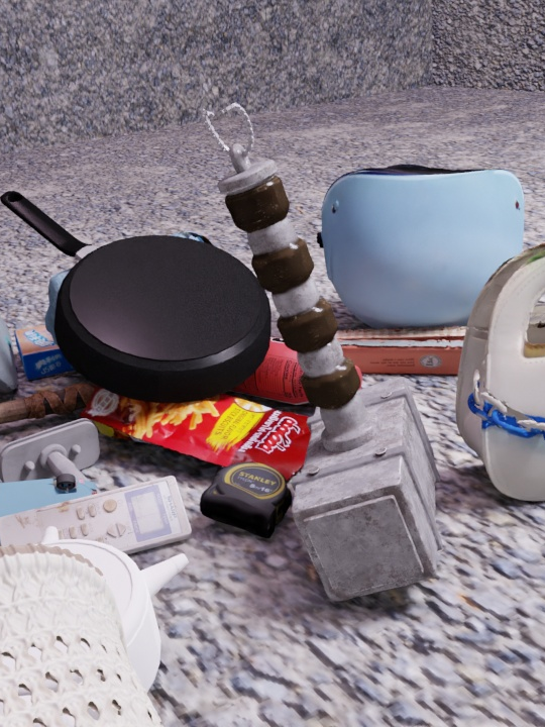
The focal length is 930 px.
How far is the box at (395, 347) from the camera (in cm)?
96.0
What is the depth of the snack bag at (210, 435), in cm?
83.8
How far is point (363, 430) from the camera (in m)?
0.585
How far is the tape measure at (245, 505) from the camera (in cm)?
71.3
